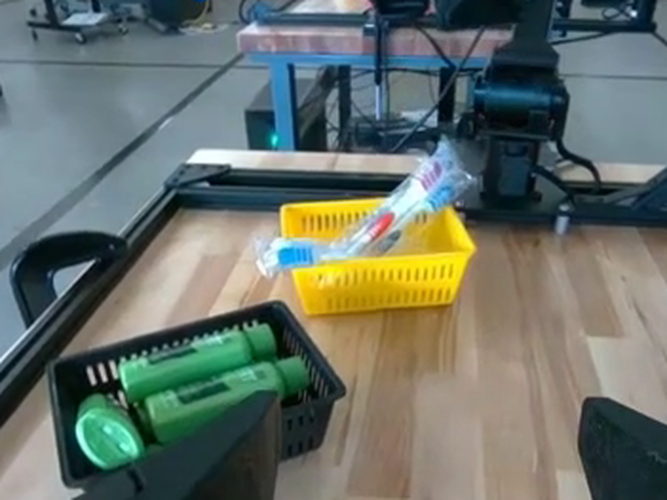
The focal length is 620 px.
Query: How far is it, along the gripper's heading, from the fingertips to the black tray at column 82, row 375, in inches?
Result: 10 inches
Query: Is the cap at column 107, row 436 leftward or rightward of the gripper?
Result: left
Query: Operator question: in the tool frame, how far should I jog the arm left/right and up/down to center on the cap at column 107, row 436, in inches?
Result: 6 inches left and 4 inches down
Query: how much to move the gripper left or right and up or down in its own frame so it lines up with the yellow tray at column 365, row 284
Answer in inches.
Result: 1 inch left / 3 inches down
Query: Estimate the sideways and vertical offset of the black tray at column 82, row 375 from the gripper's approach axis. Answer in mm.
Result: 198 millimetres left and 104 millimetres down
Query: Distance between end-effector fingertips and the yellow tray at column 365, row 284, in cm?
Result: 39 centimetres
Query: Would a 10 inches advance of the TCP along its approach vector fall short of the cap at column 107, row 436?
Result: nope
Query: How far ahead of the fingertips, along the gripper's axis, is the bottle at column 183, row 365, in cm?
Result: 25 centimetres
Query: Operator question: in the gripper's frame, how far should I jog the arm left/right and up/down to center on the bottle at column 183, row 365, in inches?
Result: 5 inches left and 4 inches down
